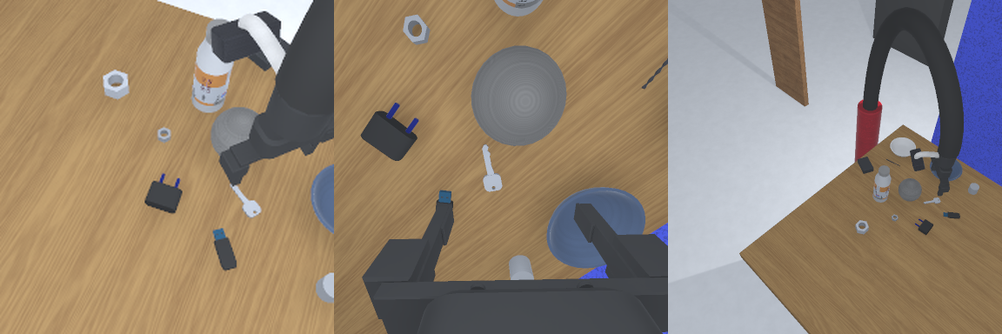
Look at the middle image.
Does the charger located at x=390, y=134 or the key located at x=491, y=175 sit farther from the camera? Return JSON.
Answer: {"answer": "key"}
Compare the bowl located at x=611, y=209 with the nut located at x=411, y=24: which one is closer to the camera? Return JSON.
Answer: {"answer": "nut"}
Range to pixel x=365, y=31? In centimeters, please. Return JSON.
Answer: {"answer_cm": 14.5}
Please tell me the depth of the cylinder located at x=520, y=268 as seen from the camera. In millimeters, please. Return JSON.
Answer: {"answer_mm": 216}
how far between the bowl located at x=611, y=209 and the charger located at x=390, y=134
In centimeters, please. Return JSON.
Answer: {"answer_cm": 23.3}
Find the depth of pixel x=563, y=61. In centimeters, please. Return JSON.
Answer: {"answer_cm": 16.1}
